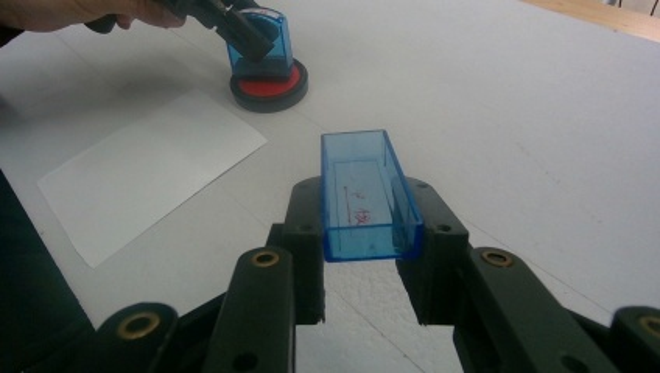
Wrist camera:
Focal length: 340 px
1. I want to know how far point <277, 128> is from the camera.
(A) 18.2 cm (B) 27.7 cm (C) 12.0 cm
B
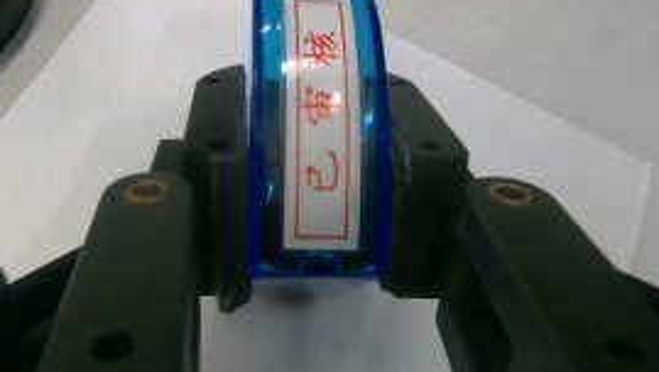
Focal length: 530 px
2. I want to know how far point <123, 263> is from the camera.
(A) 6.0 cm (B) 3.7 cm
A
